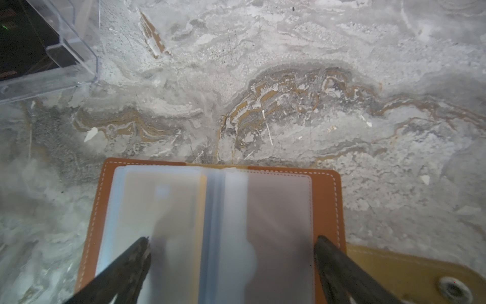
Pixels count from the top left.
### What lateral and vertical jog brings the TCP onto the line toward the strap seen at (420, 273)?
111 mm to the right; 17 mm down.

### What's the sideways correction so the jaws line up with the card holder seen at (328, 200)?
63 mm to the right.

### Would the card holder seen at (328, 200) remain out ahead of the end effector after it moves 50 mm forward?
No.

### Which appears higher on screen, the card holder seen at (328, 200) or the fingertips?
The card holder seen at (328, 200).

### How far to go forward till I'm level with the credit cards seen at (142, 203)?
20 mm.

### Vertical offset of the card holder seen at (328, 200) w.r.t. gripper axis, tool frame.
12 mm up.

